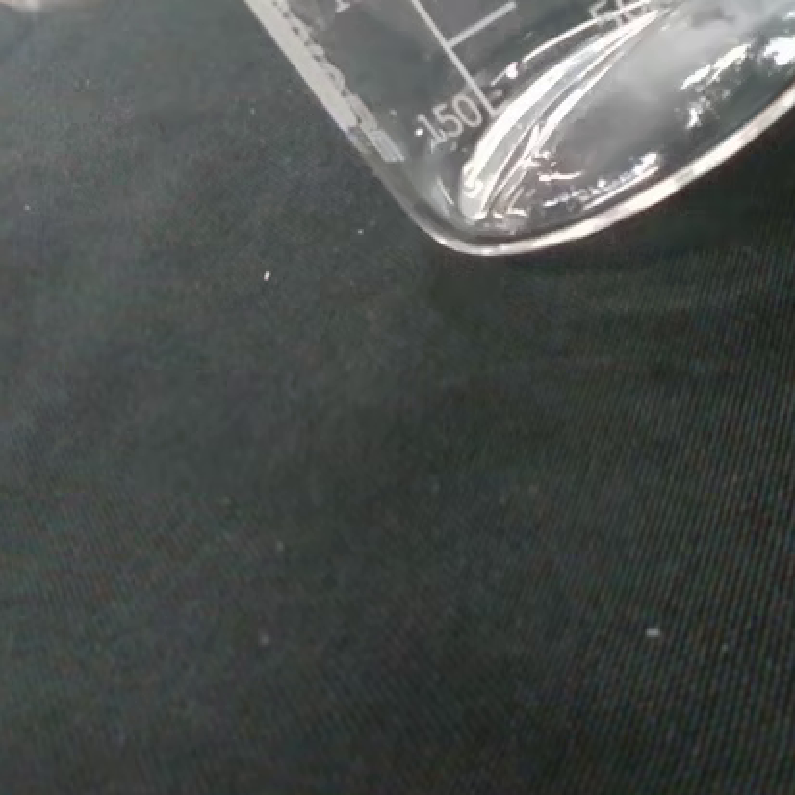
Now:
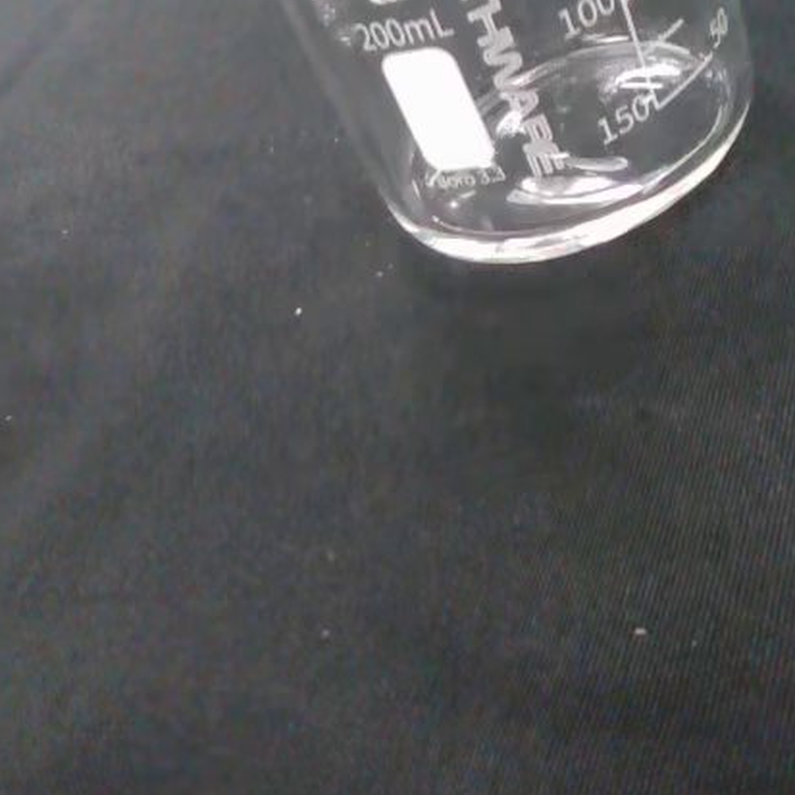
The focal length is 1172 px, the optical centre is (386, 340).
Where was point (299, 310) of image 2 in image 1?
[268, 275]
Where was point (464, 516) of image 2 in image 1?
[441, 497]
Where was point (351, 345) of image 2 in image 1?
[322, 308]
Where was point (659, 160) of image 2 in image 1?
moved
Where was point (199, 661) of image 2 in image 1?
[115, 675]
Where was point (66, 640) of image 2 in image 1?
out of view
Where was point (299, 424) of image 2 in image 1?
[256, 397]
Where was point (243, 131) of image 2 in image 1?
[225, 95]
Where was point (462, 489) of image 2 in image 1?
[440, 465]
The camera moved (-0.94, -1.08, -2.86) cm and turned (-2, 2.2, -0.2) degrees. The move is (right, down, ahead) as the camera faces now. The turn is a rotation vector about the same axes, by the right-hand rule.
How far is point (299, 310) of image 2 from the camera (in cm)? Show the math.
Same point in image 1: (268, 275)
Lens distortion: small
Corrected for the turn = (268, 275) rotated by (2, -2.2, 0.2) degrees = (222, 233)
Shift in x = 222 - 299 = -77 px
Pixels from centre = 222 - 386 = -164 px
Depth = (focal length * move right - pixels from centre * move ahead) / shift = (1172 * (-0.94) - (-164) * (-2.86)) / (-77) = (-1101.68 - 469.04) / (-77) = -1570.72 / (-77) = 20.4 cm
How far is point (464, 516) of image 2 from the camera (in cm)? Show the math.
Same point in image 1: (441, 497)
Lens distortion: small
Corrected for the turn = (441, 497) rotated by (2, -2.2, 0.2) degrees = (395, 455)
Shift in x = 395 - 464 = -69 px
Pixels from centre = 395 - 386 = 9 px
Depth = (focal length * move right - pixels from centre * move ahead) / shift = (1172 * (-0.94) - 9 * (-2.86)) / (-69) = (-1101.68 - (-25.74)) / (-69) = -1075.94 / (-69) = 15.6 cm
